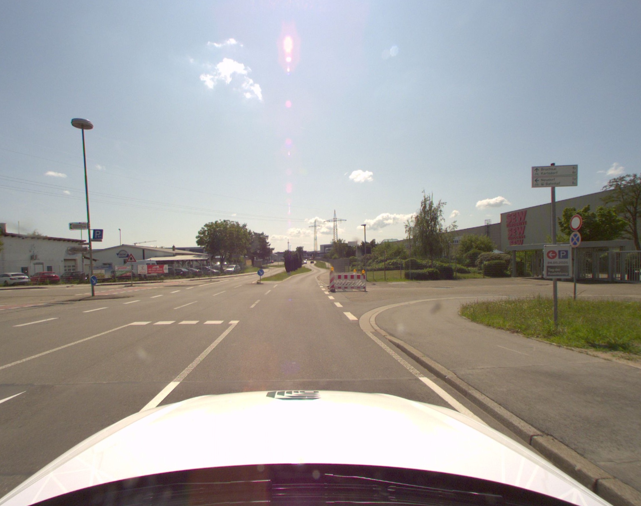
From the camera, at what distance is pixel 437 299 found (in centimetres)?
1470

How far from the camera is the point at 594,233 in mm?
36410

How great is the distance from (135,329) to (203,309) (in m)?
3.88

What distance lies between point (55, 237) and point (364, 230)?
4164 centimetres

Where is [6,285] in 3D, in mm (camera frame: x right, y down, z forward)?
(-29700, 3012, 27380)

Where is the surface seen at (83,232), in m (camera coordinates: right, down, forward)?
(-14.25, -1.25, 18.05)

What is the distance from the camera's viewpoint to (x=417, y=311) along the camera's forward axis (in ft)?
35.2

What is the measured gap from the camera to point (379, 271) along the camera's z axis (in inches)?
1482

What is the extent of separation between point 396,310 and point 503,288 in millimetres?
11777

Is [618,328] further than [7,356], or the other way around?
[618,328]

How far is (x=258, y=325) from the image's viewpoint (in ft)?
27.6

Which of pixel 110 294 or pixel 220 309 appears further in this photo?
pixel 110 294

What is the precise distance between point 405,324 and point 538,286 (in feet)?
54.9

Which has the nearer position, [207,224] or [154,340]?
[154,340]

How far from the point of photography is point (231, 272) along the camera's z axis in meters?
53.7

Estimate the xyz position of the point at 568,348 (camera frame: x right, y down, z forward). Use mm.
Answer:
(3956, 1539, 5555)

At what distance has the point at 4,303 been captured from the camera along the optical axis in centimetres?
1636

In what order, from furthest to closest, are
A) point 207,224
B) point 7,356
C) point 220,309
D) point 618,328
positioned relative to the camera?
point 207,224 → point 220,309 → point 618,328 → point 7,356

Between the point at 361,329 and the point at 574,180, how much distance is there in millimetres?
5159

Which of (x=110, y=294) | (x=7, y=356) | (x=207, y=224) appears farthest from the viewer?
(x=207, y=224)

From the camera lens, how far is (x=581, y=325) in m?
6.66

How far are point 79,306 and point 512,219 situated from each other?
86855 mm

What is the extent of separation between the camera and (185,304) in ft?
44.1
